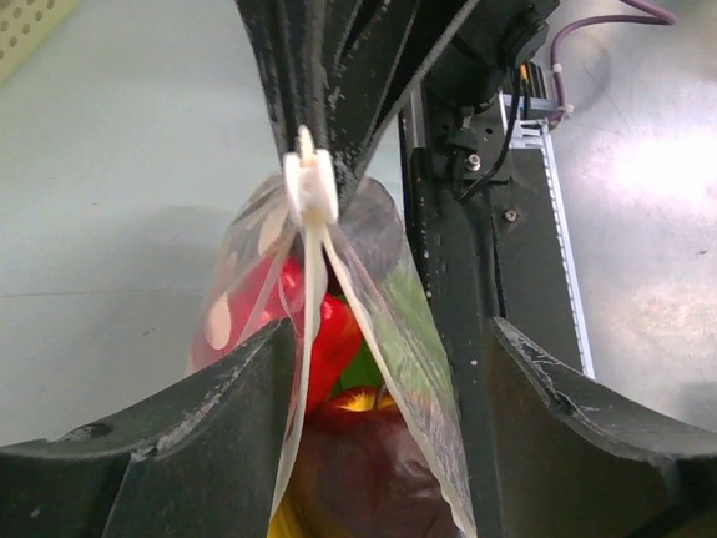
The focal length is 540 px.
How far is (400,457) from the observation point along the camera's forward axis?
0.944ft

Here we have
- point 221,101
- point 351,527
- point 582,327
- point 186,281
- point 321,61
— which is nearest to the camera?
point 321,61

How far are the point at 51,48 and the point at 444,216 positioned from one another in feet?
1.129

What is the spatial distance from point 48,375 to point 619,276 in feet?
1.412

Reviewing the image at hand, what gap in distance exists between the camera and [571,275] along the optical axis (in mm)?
431

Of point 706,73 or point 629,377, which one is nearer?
point 629,377

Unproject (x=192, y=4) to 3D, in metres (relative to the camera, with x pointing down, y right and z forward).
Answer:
(-0.234, -0.146, 0.478)

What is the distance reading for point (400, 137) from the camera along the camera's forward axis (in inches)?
18.37

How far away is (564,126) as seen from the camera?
1.605 feet

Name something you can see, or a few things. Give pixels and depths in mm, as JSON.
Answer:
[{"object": "zipper", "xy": [311, 187], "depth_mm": 116}]

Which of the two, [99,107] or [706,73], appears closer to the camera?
[99,107]

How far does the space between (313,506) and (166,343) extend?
0.517 ft

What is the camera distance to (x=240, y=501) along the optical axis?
3.89 inches

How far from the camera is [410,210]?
43.8 centimetres

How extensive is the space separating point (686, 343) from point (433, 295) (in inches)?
8.55

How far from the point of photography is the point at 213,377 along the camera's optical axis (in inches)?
4.02

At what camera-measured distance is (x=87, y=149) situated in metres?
0.414

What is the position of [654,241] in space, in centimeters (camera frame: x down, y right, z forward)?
(-2.4, 26.1, 45.6)
